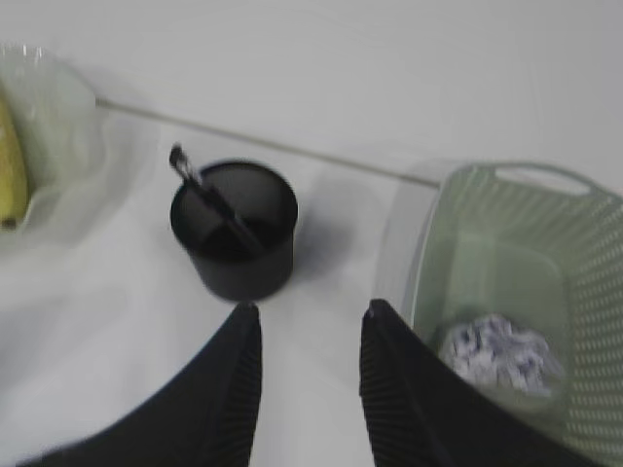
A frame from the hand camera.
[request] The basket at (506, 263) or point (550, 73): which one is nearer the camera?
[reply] basket at (506, 263)
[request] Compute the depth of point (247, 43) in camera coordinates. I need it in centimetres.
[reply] 52
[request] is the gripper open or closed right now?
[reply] it's open.
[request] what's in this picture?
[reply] a wrist camera view of dark gripper fingers over a white surface, with a black cup holding a dark utensil-like object, a green-grey basket with something crumpled inside, and a pale container with something yellow in it at the left edge.
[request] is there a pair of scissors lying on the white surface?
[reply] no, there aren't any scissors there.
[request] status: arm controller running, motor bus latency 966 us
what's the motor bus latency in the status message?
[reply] 966 us
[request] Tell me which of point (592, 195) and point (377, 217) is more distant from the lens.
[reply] point (377, 217)
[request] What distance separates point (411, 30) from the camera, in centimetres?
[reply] 54
